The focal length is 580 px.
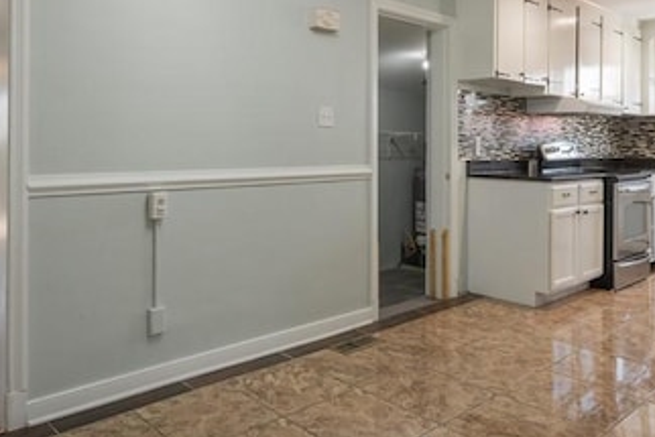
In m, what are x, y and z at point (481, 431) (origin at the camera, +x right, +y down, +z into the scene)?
(0.59, 0.81, 2.43)

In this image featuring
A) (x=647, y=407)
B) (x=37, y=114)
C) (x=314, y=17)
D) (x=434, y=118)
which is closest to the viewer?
(x=37, y=114)

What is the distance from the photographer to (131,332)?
265cm

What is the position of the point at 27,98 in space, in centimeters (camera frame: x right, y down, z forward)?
(-120, -48, 219)

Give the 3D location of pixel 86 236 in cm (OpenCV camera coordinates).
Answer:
(-104, 7, 245)

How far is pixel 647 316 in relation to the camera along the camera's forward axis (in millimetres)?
4067

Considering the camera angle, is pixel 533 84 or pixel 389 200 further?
pixel 389 200

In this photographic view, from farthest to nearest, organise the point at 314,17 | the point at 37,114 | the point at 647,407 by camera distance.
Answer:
the point at 314,17, the point at 647,407, the point at 37,114

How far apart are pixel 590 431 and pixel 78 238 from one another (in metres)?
2.21

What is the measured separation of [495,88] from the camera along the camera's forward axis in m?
4.60

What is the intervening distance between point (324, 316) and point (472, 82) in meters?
2.09

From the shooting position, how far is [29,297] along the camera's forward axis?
7.60ft

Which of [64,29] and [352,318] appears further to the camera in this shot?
[352,318]

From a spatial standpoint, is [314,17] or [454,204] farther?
[454,204]

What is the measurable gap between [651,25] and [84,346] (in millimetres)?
6051

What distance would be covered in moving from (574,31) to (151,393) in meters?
4.32

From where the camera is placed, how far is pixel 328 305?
354cm

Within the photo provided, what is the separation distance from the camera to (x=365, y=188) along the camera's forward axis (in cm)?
366

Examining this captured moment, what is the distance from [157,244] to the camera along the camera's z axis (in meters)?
2.69

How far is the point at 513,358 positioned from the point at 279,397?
4.26 ft

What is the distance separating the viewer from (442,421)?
2505 mm

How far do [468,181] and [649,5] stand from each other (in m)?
2.63

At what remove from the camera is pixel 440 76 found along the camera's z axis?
165 inches
